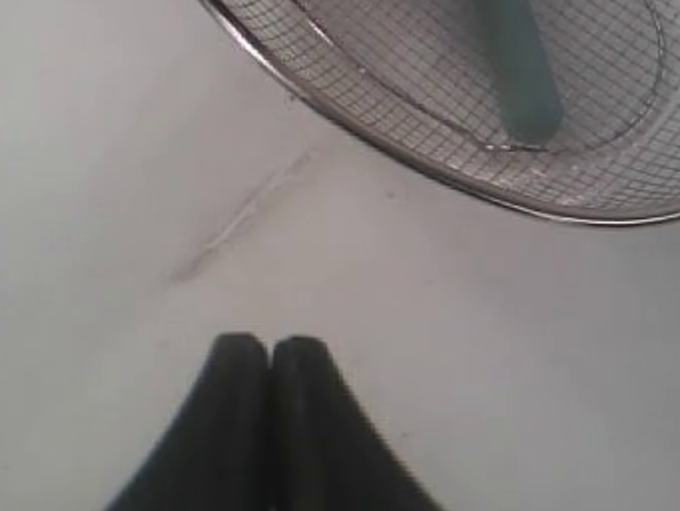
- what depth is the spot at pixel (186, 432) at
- Around 93 mm
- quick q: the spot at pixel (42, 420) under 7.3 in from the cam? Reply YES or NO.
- NO
